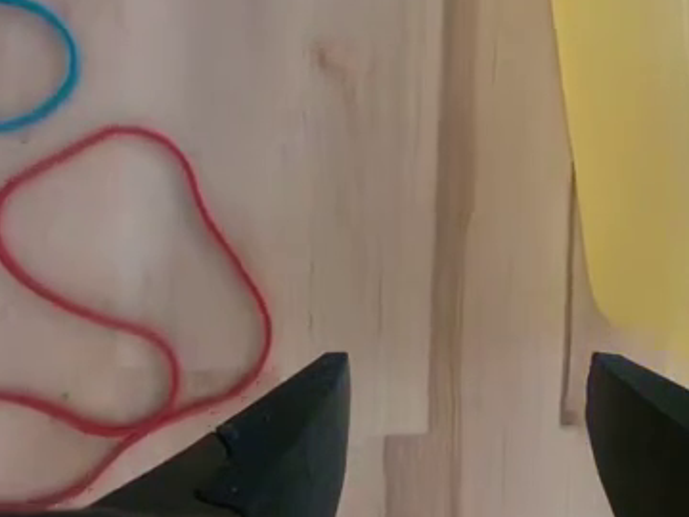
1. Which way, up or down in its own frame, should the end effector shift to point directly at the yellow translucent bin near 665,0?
up
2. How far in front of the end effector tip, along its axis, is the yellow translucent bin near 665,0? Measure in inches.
2.1
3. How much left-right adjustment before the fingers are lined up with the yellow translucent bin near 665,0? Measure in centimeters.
right by 4.2
